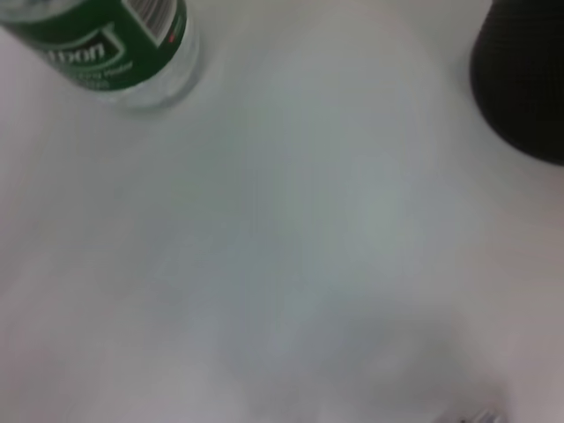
Q: If I'm looking through this camera, how far away is the bottle @ (110,49)? Tell me briefly.
A: About 18.1 cm.
Q: What is the distance between point (135,277) and point (432,292), measured point to point? Tell me briefly.
A: ~11.9 cm
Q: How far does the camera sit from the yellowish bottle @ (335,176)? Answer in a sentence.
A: I can't answer that: there isn't a yellowish bottle in the photo.
Q: Estimate the distance from the camera to point (361,392). Tell me briefly.
A: 20.2 cm.
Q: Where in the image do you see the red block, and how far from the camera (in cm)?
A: I can't answer that: there isn't a red block in the photo.
